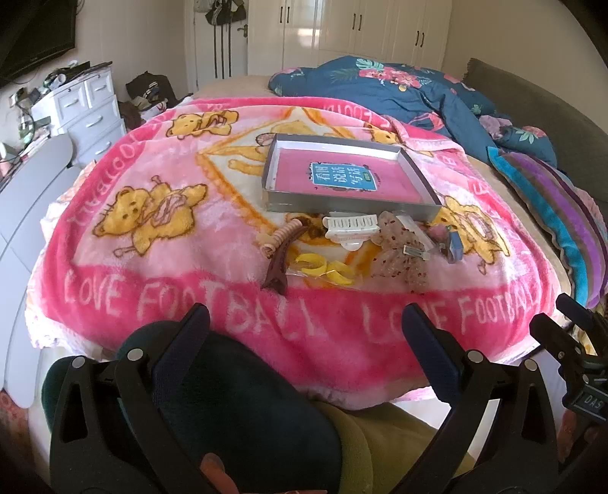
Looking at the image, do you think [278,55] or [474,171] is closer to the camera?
[474,171]

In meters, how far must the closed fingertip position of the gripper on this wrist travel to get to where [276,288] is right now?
0.131

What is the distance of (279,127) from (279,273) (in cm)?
48.9

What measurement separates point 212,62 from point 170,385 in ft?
12.065

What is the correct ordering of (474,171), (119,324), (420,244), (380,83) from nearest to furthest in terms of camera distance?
(119,324) < (420,244) < (474,171) < (380,83)

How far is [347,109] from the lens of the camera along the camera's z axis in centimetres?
63.6

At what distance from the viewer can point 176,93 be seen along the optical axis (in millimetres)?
2324

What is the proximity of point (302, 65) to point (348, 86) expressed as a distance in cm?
210.7

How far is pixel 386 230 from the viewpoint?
0.284m

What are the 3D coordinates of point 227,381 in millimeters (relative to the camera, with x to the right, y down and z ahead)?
(-56, 101, 142)

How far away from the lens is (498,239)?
34.1cm

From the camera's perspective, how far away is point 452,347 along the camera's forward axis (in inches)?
2.65

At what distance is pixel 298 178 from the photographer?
423 mm

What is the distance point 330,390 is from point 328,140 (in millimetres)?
481

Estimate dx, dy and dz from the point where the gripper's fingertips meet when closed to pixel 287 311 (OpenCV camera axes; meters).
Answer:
(-0.018, 0.039, 0.112)

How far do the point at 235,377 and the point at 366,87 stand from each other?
0.816 metres

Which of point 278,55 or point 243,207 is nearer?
point 243,207

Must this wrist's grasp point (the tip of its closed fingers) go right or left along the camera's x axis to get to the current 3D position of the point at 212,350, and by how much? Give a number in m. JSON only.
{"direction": "left", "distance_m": 0.072}

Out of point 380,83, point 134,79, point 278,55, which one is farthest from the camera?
point 278,55

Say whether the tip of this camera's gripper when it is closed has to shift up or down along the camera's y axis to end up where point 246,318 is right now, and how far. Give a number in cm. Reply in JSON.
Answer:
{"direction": "down", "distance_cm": 4.4}

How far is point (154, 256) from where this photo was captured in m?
0.277

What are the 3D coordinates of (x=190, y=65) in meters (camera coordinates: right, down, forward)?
(-1.613, -2.518, 2.341)

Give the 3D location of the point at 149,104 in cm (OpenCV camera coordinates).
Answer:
(-118.0, -105.4, 126.6)

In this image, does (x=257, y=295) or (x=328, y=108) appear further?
(x=328, y=108)

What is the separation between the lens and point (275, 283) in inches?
9.97

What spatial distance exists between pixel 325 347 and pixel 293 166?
1.146 feet

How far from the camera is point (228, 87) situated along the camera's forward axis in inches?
42.52
